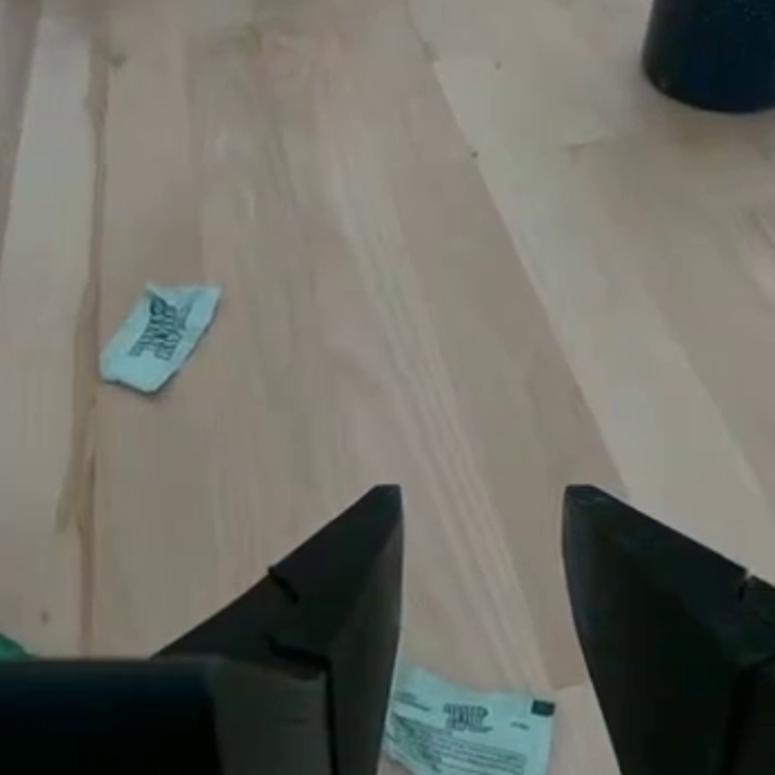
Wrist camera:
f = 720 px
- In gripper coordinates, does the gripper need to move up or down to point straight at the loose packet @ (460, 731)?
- down
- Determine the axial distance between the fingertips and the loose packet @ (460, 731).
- 6.4 centimeters
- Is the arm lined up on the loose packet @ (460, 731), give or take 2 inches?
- no
